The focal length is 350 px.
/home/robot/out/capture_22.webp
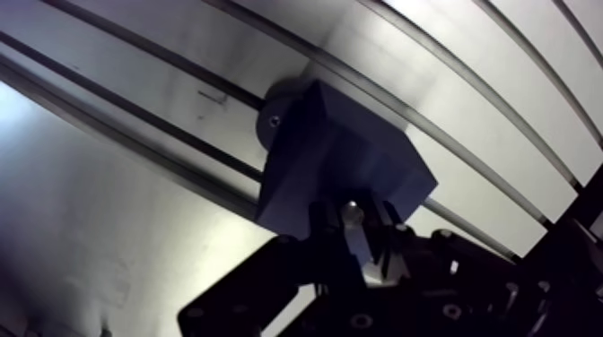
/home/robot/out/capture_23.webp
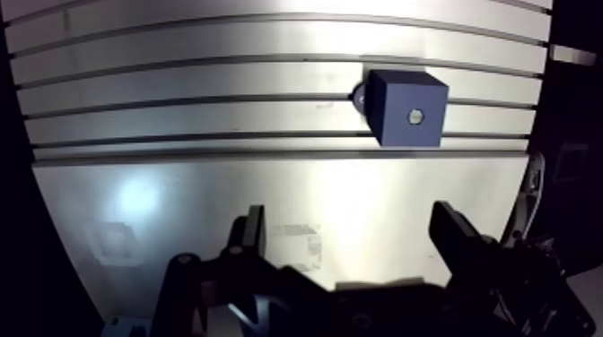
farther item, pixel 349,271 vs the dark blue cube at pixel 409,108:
pixel 349,271
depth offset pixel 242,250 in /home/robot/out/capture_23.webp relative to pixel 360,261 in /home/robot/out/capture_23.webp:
-41.4cm
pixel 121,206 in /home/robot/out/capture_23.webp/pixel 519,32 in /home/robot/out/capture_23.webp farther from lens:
pixel 121,206 in /home/robot/out/capture_23.webp
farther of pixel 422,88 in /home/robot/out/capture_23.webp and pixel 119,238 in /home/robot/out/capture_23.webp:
pixel 119,238 in /home/robot/out/capture_23.webp
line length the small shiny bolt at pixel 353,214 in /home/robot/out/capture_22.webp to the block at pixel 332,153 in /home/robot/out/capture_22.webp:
3.5cm
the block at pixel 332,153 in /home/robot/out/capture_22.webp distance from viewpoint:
16.9cm
